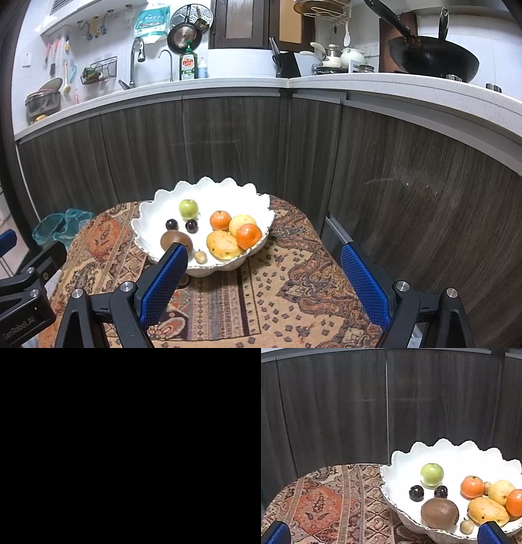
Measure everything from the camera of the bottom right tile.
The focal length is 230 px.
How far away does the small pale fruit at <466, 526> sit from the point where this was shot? 33.8 centimeters
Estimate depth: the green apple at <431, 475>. 43.6 centimeters
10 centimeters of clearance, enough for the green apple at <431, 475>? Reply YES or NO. YES
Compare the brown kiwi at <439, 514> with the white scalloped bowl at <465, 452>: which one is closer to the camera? the brown kiwi
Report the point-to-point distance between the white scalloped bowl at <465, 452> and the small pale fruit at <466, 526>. 20.1 centimeters
